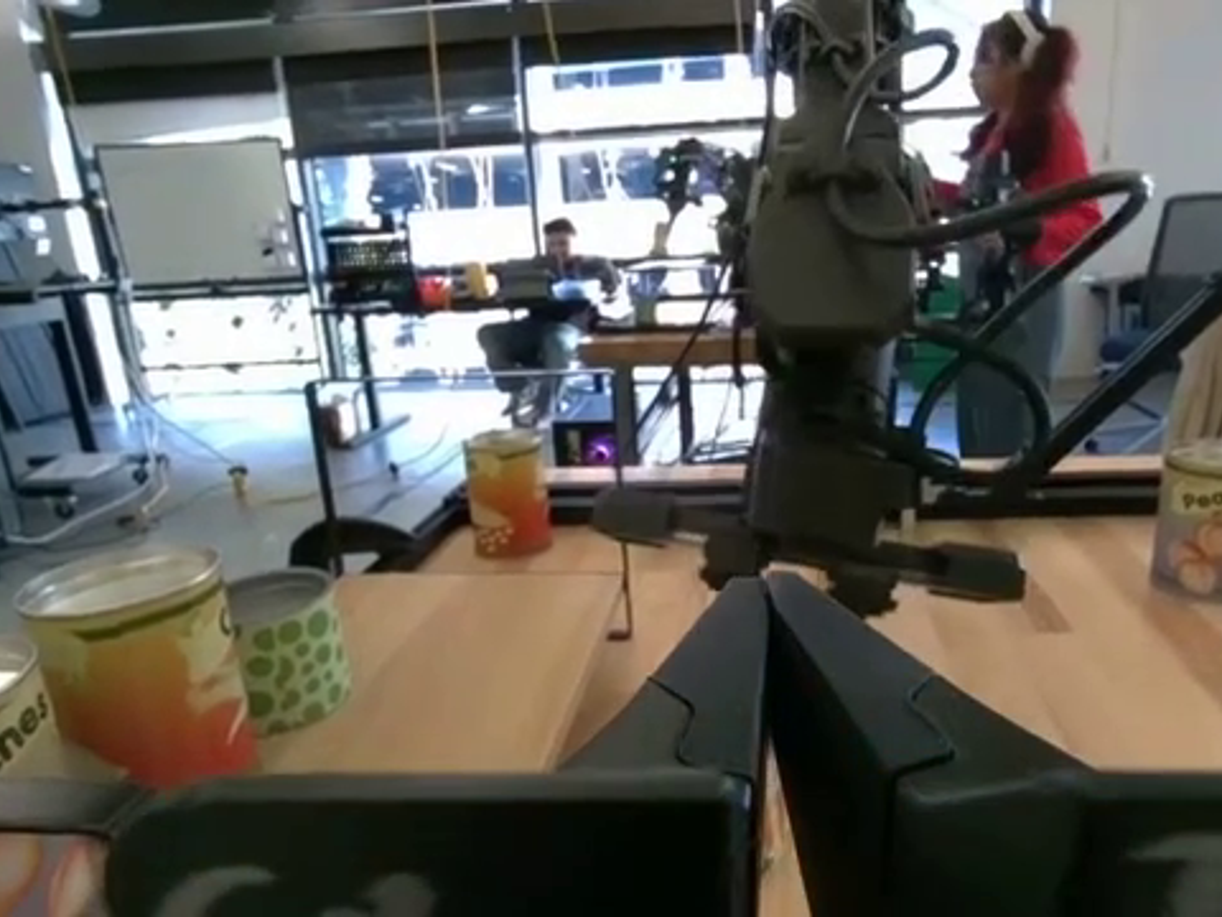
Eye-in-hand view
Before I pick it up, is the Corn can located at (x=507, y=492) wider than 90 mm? No.
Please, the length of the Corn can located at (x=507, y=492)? 107 mm.
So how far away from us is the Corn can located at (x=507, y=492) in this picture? 678 mm.
